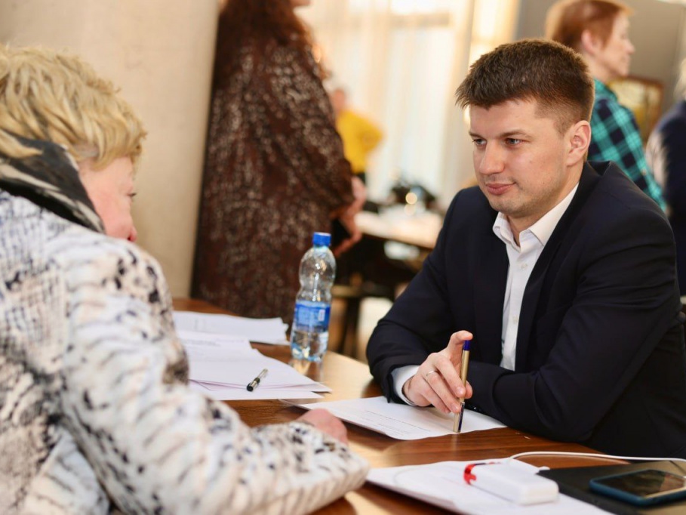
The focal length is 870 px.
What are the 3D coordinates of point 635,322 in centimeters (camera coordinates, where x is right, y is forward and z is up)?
(56, 167, -13)

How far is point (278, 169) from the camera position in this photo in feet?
9.58

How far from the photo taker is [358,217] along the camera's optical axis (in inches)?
229

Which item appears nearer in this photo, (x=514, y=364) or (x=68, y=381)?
(x=68, y=381)

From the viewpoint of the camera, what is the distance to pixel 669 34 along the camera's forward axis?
28.8 ft

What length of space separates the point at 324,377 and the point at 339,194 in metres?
1.26

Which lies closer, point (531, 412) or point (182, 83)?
point (531, 412)

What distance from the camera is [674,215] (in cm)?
426

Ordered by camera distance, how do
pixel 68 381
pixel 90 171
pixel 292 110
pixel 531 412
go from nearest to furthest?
pixel 68 381 < pixel 90 171 < pixel 531 412 < pixel 292 110

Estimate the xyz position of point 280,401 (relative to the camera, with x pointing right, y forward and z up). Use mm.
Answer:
(-113, 1558, -259)

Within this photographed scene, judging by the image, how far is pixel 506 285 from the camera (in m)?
1.91

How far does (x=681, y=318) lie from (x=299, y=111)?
1.46 meters

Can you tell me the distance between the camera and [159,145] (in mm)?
2877

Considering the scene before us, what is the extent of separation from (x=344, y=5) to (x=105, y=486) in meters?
8.79

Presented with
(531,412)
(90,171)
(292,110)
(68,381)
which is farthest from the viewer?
(292,110)

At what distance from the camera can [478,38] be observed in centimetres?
907

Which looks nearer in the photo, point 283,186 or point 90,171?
point 90,171

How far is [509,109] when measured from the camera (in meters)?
1.83

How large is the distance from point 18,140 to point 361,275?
4.84 metres

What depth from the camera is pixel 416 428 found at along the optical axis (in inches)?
59.7

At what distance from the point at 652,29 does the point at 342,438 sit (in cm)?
845

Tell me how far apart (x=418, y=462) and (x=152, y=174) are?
6.03 ft

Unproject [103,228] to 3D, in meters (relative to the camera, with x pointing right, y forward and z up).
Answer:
(-0.30, 1.08, 0.04)
